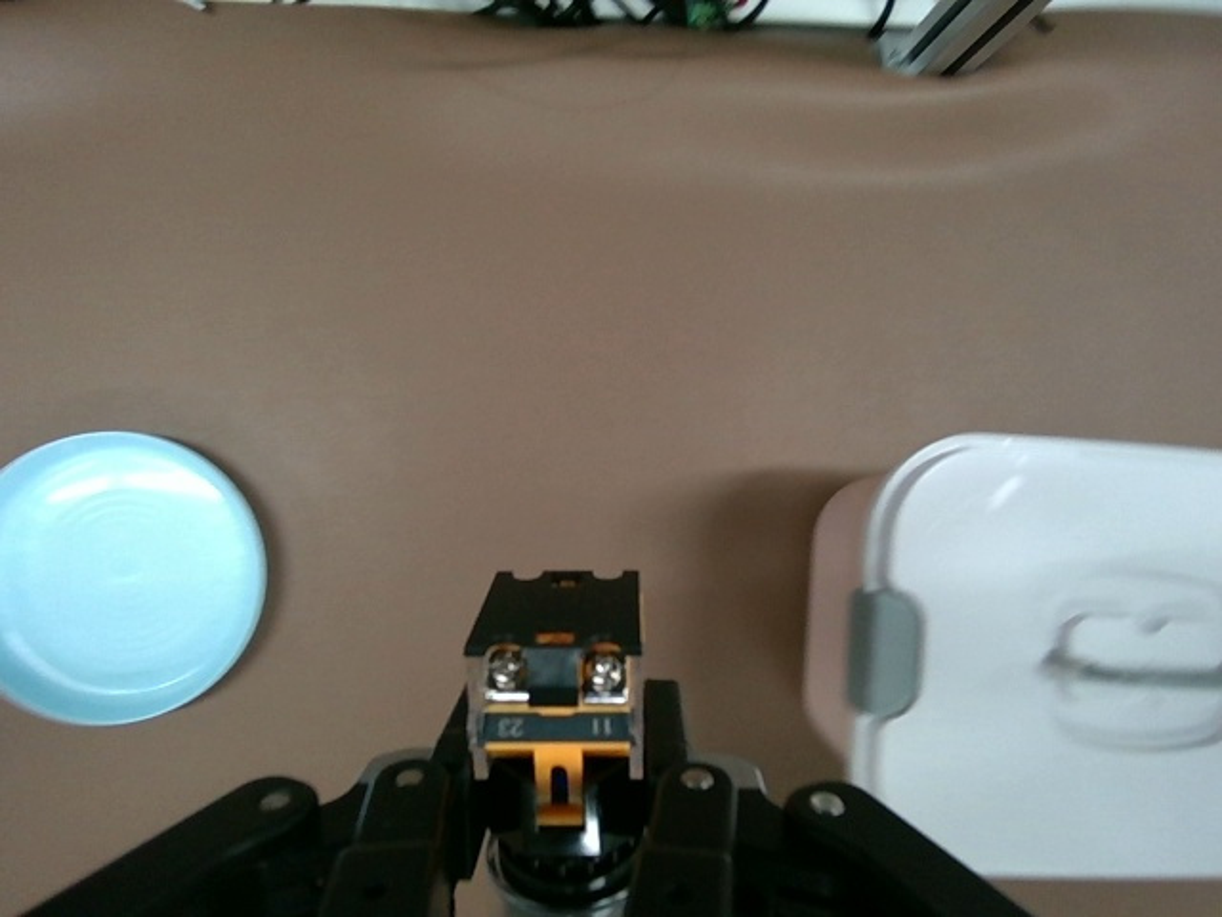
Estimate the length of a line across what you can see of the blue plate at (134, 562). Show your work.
Physical span ≈ 18.2 cm
Edges: (132, 434), (132, 721)
Span in pixels = 721 − 434 = 287 px
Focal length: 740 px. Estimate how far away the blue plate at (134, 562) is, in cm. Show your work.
Distance = focal length × physical span / span in pixels = 740 × 18.2 / 287 = 46.9 cm
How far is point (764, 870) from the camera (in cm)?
10.6
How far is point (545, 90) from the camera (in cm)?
51.8
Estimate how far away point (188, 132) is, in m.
0.487
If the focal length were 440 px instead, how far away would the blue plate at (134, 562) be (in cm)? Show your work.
Distance = focal length × physical span / span in pixels = 440 × 18.2 / 287 = 27.9 cm
